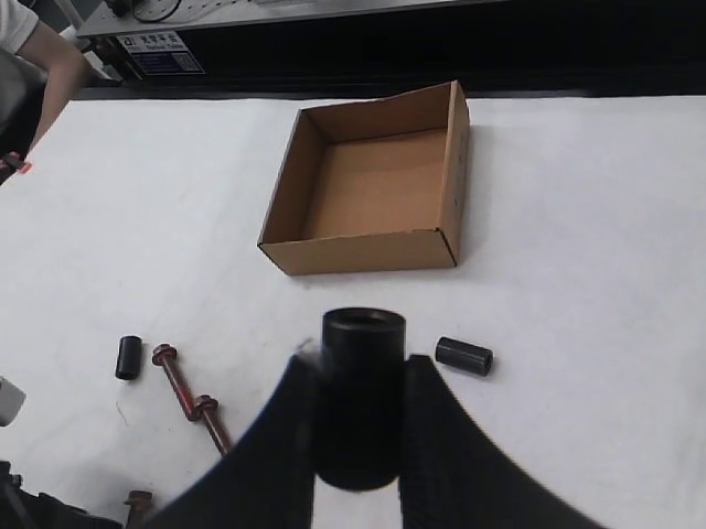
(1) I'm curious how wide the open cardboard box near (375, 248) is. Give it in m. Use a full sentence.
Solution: The span of the open cardboard box near (375, 248) from edge to edge is 0.158 meters.
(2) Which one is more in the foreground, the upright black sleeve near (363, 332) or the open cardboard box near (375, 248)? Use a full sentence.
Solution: Of the upright black sleeve near (363, 332) and the open cardboard box near (375, 248), the camera is closer to the upright black sleeve.
